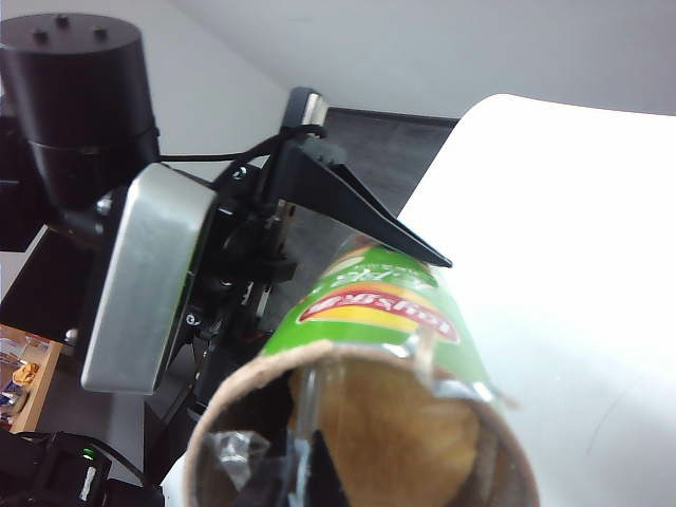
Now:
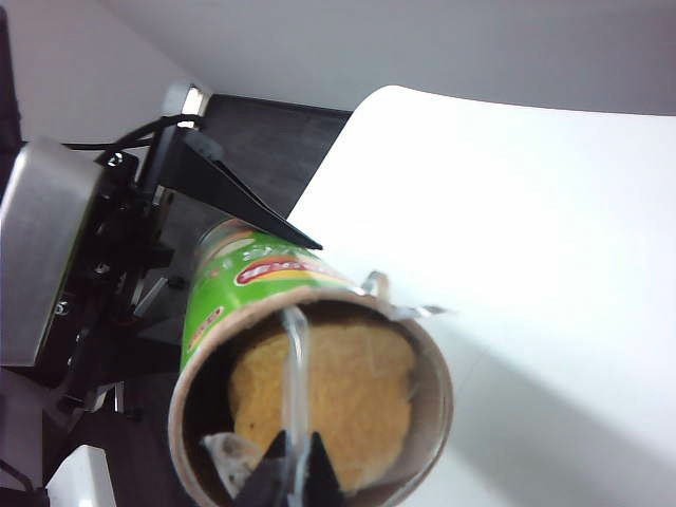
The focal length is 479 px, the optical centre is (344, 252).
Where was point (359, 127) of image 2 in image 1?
[478, 140]
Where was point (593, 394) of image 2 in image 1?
out of view
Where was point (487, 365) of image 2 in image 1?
[626, 414]
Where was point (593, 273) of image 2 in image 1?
out of view
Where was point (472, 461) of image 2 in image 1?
out of view
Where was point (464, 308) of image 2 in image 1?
[599, 346]
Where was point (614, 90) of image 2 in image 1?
out of view
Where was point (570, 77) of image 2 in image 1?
out of view
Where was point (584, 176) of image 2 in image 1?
out of view
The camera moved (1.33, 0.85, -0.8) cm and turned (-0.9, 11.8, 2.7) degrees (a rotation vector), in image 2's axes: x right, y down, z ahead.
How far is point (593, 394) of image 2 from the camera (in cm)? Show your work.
Match in image 1: out of view, so can't triangulate
Estimated depth ≈ 27.6 cm
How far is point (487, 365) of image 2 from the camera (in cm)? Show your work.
Match in image 1: (626, 414)
Lens distortion: small
Corrected for the turn = (626, 414) rotated by (0.9, -11.8, -2.7) degrees = (511, 381)
Shift in x = 511 - 487 = 24 px
Pixels from centre = 511 - 344 = 167 px
Depth = (focal length · move right - pixels from centre · move ahead) / shift = (479 · 1.33 - 167 · (-0.8)) / 24 = (637.07 - (-133.6)) / 24 = 770.67 / 24 = 32.1 cm
